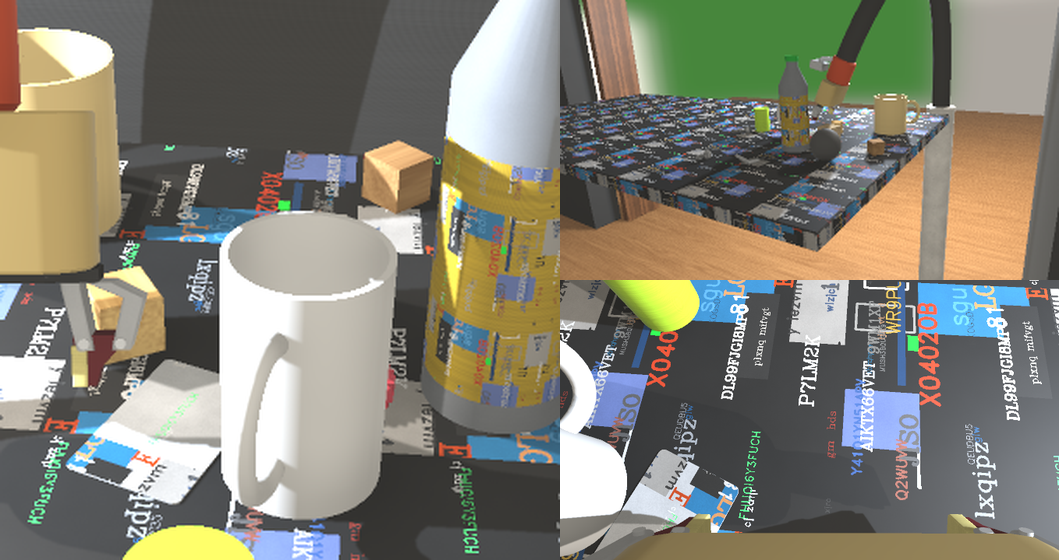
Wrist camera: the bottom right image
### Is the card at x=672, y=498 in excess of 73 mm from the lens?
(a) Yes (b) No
a

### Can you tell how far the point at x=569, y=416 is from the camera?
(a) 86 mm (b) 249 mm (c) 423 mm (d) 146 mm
d

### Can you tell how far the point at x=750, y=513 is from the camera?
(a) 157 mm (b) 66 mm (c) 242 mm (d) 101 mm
a

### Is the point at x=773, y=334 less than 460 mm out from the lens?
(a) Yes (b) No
a

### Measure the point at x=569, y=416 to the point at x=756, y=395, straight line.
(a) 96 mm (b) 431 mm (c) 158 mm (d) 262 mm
a

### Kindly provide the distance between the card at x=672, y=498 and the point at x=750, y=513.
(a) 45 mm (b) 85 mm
a

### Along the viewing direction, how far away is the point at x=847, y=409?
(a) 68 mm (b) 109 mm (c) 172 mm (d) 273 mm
c

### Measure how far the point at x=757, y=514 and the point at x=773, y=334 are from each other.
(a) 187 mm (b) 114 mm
b

